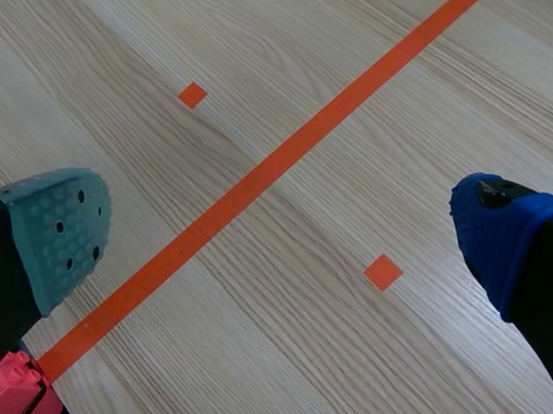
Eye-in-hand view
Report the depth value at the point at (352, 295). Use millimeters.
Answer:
313 millimeters
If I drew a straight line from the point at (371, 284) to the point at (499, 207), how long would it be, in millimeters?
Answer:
226 millimeters
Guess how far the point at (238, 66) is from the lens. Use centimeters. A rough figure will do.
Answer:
40 centimeters
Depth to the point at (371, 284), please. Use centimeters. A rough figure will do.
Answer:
31 centimeters
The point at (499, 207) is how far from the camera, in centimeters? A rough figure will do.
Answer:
9 centimeters
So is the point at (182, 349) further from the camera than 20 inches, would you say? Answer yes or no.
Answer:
No
